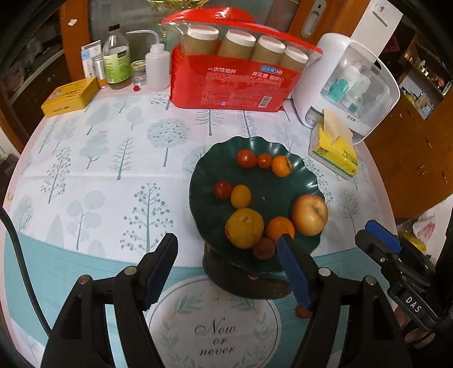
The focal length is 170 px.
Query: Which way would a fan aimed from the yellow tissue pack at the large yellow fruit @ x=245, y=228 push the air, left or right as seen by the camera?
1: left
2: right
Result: 1
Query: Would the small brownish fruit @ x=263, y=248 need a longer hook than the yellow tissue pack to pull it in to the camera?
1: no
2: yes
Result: 1
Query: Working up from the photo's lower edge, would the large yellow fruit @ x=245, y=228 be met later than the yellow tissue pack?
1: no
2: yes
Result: 1
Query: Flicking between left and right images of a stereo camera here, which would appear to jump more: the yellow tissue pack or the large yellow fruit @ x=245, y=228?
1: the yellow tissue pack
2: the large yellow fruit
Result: 2
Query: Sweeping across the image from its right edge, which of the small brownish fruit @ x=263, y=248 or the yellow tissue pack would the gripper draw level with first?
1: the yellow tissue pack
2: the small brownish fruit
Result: 1
